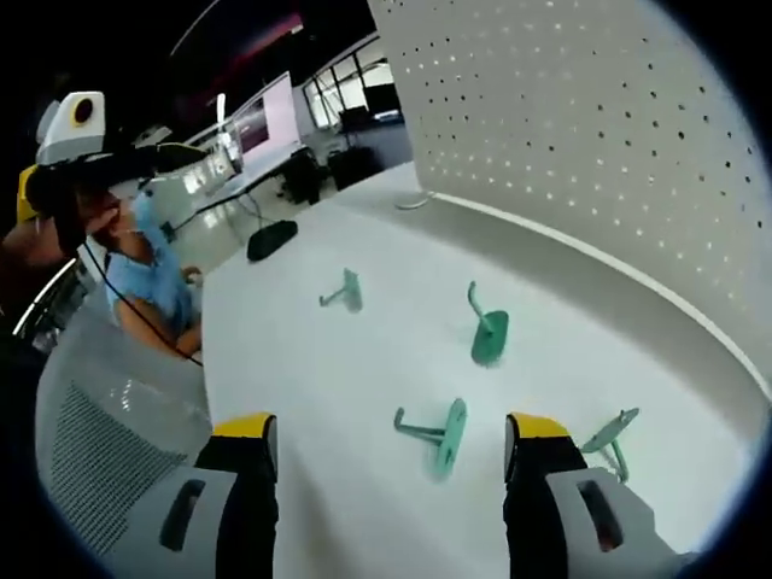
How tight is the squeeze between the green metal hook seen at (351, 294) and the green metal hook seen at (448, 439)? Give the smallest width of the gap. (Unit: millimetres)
111
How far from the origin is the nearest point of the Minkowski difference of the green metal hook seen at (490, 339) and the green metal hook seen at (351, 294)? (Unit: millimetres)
103
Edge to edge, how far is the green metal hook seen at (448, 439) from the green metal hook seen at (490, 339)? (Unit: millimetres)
37
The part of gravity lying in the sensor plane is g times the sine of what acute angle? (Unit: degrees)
50
